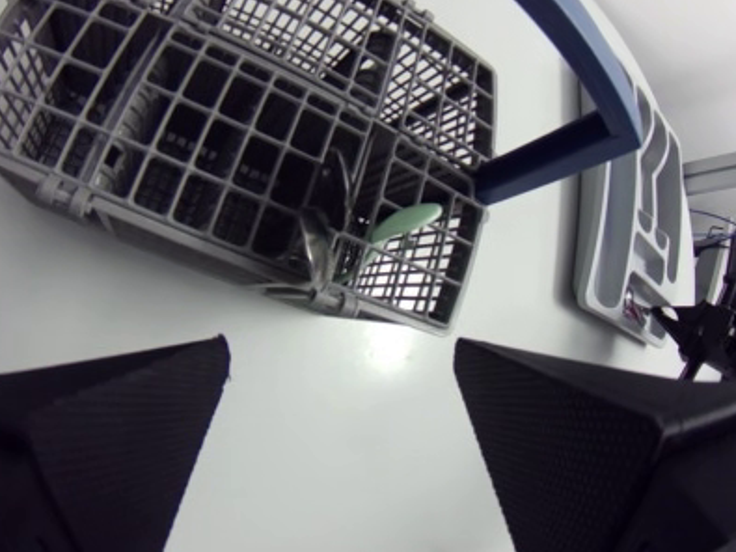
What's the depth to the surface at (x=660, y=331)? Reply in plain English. The camera's distance to the surface at (x=660, y=331) comes out to 53.8 centimetres.
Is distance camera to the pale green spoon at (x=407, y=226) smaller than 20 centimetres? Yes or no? Yes
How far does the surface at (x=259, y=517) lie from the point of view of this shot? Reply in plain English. Looking through the camera, the surface at (x=259, y=517) is about 25.0 centimetres away.
